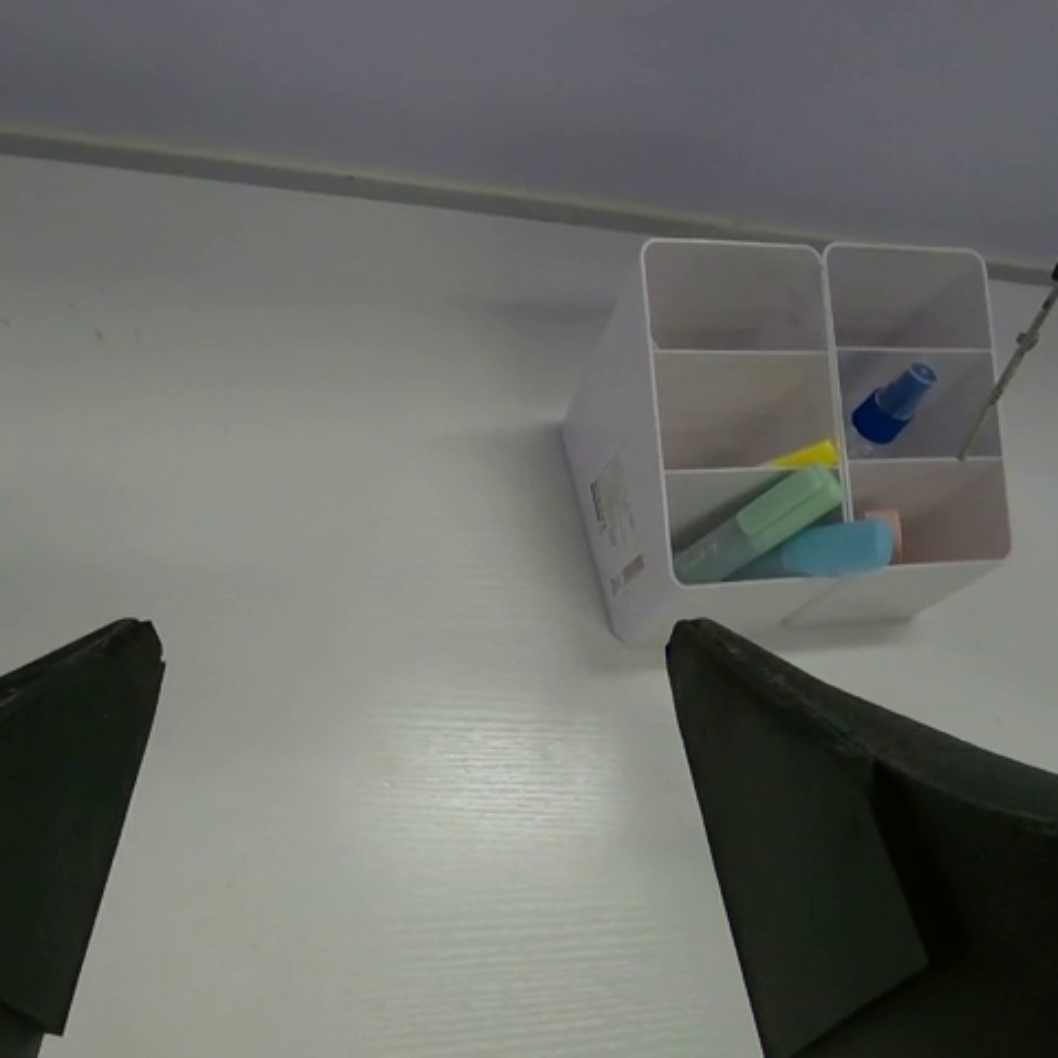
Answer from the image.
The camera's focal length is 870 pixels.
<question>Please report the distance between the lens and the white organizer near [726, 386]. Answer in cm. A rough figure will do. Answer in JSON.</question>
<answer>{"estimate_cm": 41}</answer>
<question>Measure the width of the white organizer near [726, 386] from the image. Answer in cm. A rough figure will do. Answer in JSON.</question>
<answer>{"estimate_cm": 21}</answer>
